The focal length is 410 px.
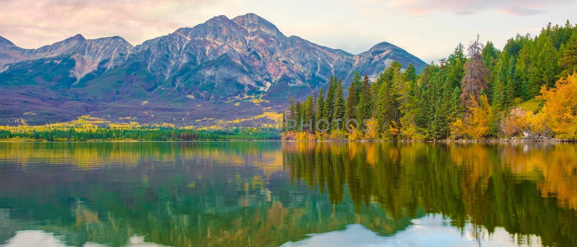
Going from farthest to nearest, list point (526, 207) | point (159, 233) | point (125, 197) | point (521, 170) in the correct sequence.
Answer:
point (521, 170) → point (125, 197) → point (526, 207) → point (159, 233)

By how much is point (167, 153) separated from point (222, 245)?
66.2 metres

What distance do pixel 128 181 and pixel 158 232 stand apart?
16.2 m

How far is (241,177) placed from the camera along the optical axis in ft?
106

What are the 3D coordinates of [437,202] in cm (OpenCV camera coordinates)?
(727, 389, 2008)

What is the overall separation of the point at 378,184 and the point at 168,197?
1300 cm

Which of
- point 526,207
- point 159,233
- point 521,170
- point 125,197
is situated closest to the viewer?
point 159,233

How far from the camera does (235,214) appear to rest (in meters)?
18.2

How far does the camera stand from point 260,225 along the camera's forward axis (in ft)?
53.5

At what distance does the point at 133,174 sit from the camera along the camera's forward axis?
35031mm

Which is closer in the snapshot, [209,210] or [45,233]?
[45,233]

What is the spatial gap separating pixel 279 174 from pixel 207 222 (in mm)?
17415

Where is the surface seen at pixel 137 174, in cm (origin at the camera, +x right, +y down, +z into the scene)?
(-1288, 437, 3497)

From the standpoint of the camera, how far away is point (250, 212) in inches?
733

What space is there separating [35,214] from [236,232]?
32.8ft

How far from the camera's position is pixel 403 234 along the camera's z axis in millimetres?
14976

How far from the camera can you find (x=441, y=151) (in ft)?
204

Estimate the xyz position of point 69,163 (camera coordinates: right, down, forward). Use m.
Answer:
(-26.23, 4.79, 49.09)

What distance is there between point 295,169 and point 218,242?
24.8 meters

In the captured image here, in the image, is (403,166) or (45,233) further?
(403,166)

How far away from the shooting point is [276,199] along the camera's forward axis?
2194cm

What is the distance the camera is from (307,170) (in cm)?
3741

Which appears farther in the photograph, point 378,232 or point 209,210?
point 209,210
